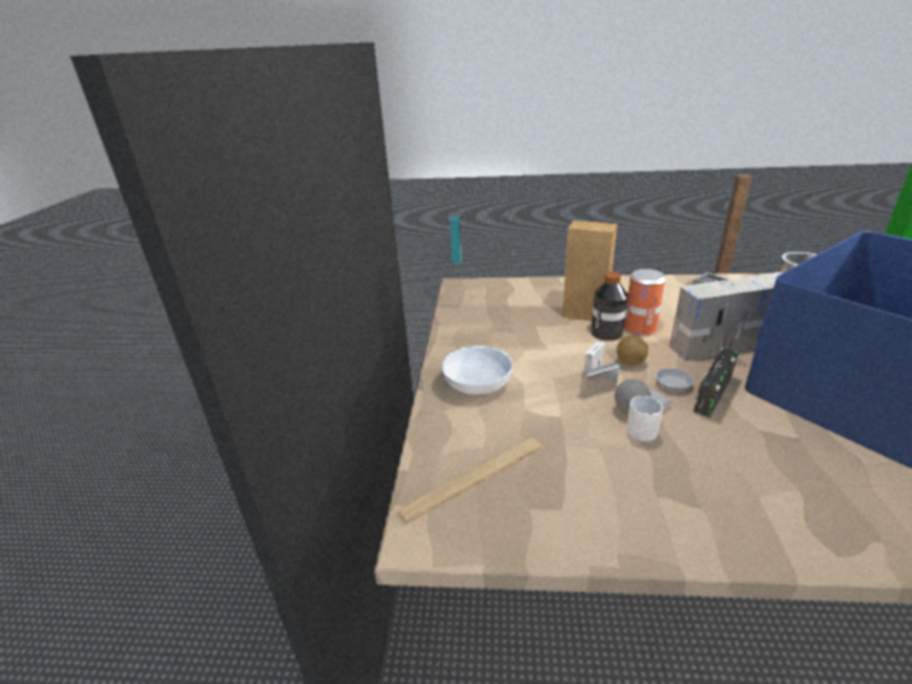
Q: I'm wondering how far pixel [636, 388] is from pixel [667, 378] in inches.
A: 5
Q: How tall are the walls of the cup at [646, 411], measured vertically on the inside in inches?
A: 2
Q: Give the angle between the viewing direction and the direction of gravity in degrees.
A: 59
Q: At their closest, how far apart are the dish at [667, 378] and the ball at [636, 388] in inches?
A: 2
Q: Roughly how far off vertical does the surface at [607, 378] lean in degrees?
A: 1
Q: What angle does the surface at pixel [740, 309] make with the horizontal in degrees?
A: 90
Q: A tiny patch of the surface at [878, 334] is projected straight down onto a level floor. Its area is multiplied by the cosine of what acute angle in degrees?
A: 90
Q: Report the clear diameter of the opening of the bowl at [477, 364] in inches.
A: 5
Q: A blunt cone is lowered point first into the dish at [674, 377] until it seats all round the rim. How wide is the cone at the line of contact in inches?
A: 2
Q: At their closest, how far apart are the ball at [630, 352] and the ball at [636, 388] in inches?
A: 3
